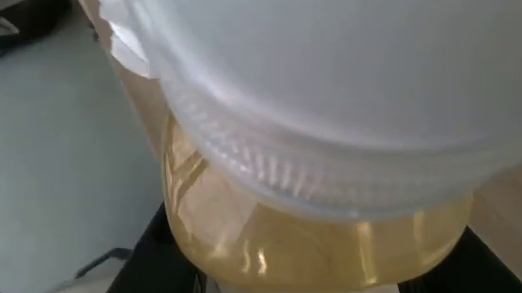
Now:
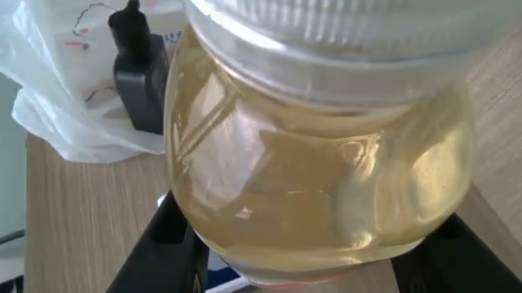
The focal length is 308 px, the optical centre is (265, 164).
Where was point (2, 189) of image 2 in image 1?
[54, 181]
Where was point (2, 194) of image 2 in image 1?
[55, 185]
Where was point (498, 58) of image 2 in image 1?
out of view
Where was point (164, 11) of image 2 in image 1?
out of view
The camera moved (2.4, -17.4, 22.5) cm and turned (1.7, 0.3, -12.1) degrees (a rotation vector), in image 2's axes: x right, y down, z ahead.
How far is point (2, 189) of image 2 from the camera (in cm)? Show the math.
Same point in image 1: (54, 181)
Lens distortion: small
Corrected for the turn = (54, 181) rotated by (-1.7, -0.3, 12.1) degrees = (52, 145)
Shift in x = 52 − 2 = 50 px
Pixels from centre = 52 − 265 = -213 px
Depth = (focal length × move right − pixels from centre × move ahead) / shift = (308 × 2.4 − (-213) × 22.5) / 50 = (739.2 − (-4792.5)) / 50 = 5531.7 / 50 = 110.6 cm
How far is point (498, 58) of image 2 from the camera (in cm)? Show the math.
Same point in image 1: out of view, so can't triangulate
Depth ≈ 30.6 cm
